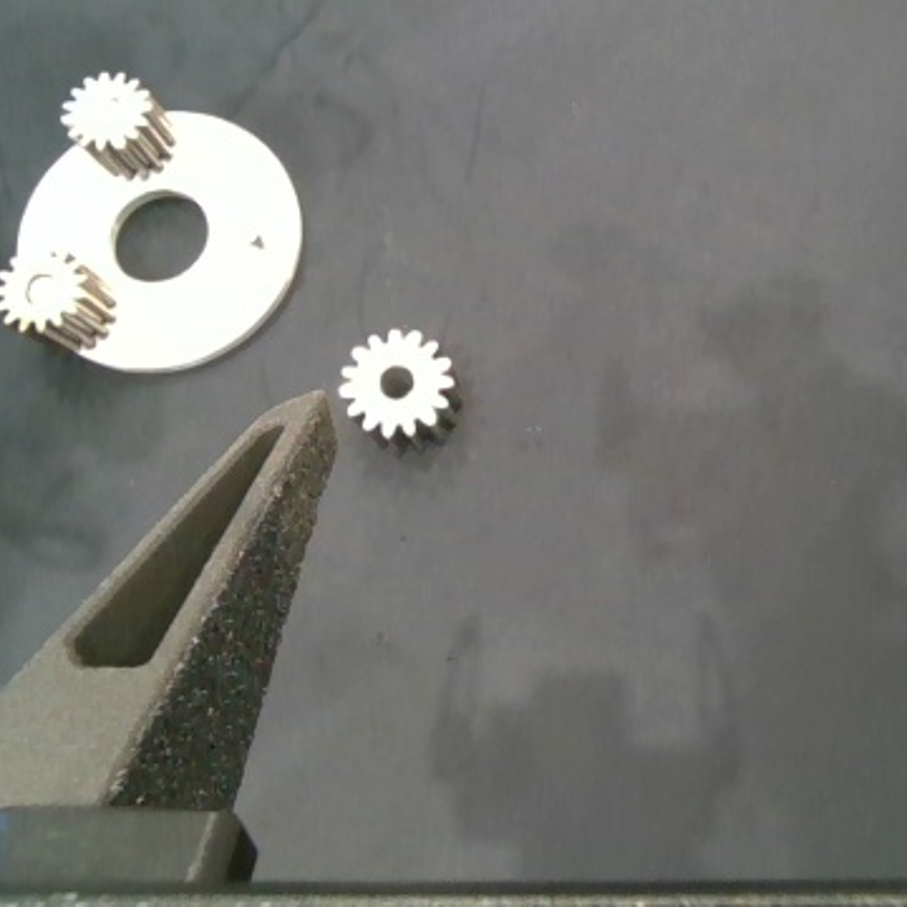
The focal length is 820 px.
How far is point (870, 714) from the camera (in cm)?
35.7
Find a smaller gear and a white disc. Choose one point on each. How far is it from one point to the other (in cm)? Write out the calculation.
Smaller gear: at (117, 122), depth: about 38.4 cm
White disc: at (185, 316), depth: about 39.0 cm
Gap across the image: about 9.6 cm
Depth gap = 39.0 - 38.4 = 0.6 cm
Distance = sqrt(gap across the image^2 + depth gap^2) = sqrt(9.6^2 + 0.6^2) = 9.6 cm
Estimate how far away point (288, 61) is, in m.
0.431
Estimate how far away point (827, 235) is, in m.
0.408
